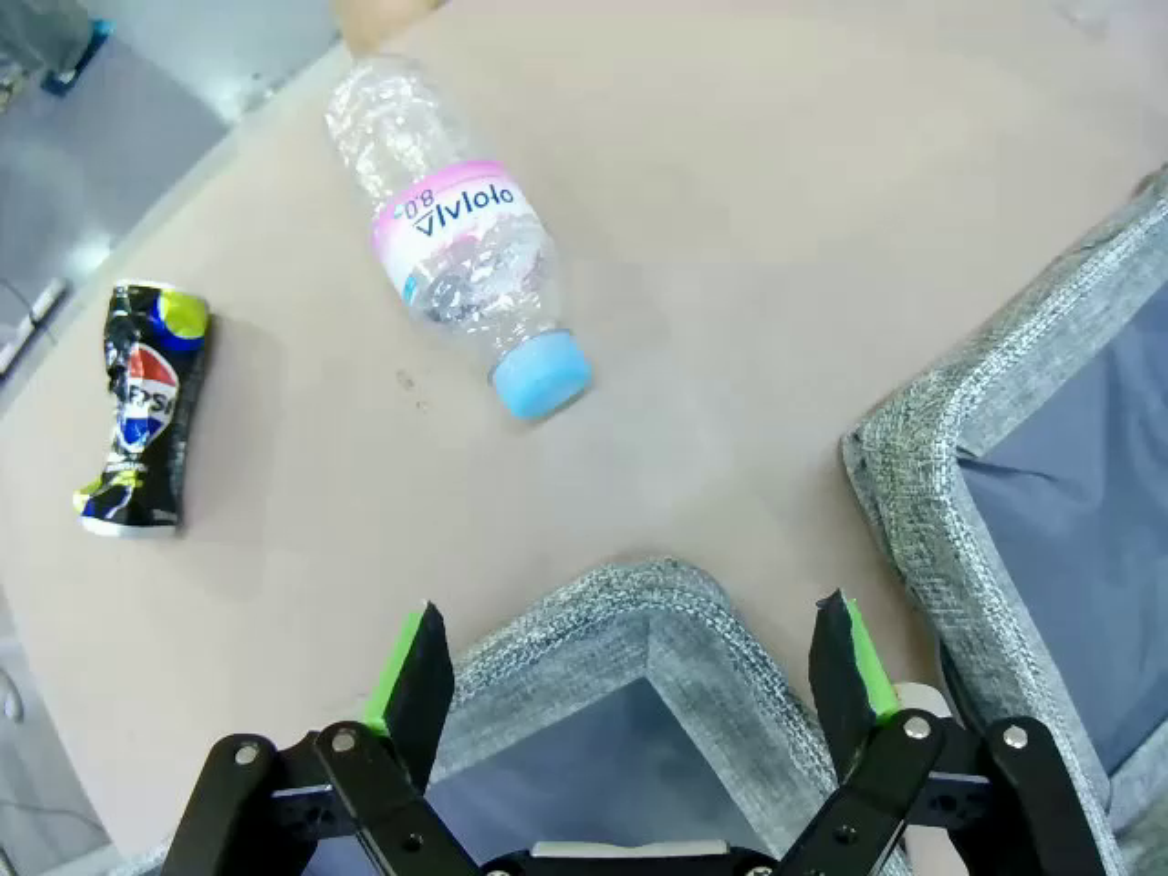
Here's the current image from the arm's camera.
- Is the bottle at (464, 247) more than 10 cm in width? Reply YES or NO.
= NO.
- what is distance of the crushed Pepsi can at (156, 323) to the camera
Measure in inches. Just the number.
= 9.5
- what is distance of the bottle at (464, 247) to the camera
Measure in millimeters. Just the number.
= 212
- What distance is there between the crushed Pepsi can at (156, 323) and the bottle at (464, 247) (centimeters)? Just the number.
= 15.0
